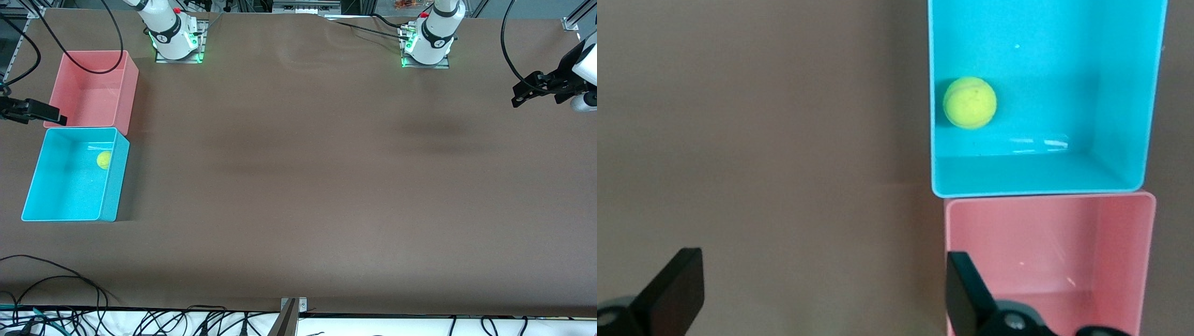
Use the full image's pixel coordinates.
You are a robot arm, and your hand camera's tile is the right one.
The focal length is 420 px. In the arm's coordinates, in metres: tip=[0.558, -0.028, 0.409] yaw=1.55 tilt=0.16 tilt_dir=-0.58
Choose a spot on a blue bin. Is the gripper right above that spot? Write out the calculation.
Blue bin: at (1153, 43)
Spot straight below the gripper: (869, 77)
Error right in the image ~ 0.303 m
Error up in the image ~ 0.053 m
Image right, in the arm's axes = (cos(yaw), sin(yaw)) = (cos(1.55), sin(1.55)) = (0.021, 1.000)
Image up, in the arm's axes = (-sin(yaw), cos(yaw)) = (-1.000, 0.021)
Move = error right * image right + error up * image up = 0.303 * (0.021, 1.000) + 0.053 * (-1.000, 0.021) = (-0.047, 0.304) m
New position = tip + move = (0.558, -0.028) + (-0.047, 0.304) = (0.511, 0.276) m
Distance to move = sqrt((-0.047)**2 + 0.304**2) = 0.308 m
Lined up (within 0.02 m)? 0.308 >= 0.02, so no
